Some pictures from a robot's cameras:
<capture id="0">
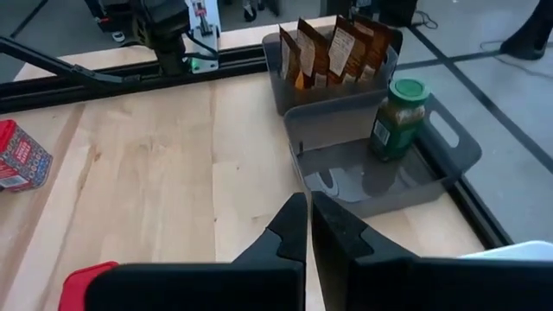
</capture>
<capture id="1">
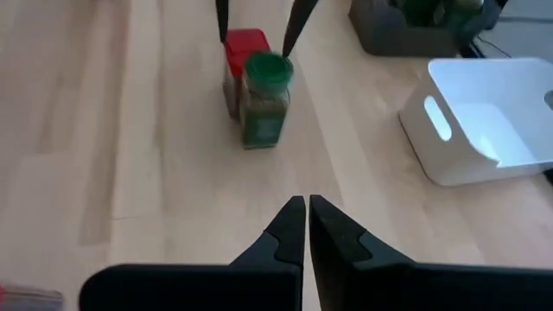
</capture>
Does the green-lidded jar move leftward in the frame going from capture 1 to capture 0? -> no
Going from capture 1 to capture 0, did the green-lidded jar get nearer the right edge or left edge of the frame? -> right edge
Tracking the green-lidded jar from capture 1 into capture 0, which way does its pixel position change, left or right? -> right
